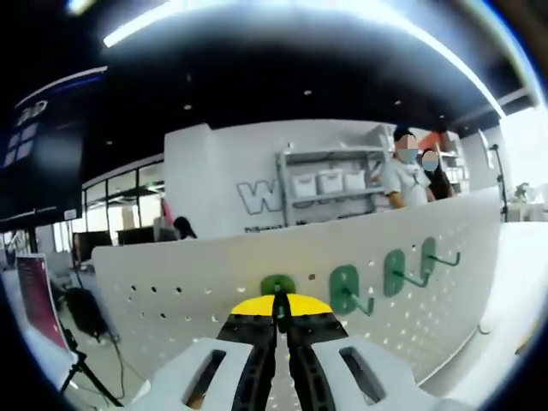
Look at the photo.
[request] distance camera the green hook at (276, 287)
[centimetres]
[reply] about 11.7 centimetres
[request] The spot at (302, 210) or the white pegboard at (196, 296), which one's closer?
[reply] the white pegboard at (196, 296)
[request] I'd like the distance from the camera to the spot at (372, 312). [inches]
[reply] about 5.0 inches
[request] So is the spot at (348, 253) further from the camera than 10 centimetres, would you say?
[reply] yes
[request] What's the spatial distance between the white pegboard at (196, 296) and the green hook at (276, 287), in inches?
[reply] about 2.5 inches
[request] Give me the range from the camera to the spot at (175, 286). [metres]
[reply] about 0.116 metres
